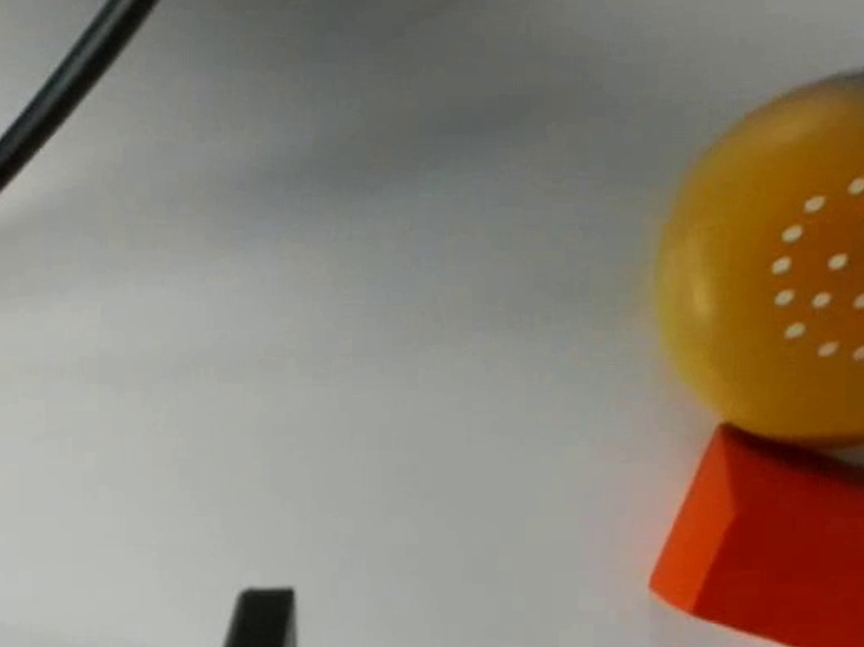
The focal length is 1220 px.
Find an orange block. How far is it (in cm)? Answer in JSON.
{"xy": [788, 562], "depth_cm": 24.6}
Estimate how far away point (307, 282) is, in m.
0.257
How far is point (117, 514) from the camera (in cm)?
27.8
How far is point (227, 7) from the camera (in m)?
0.239
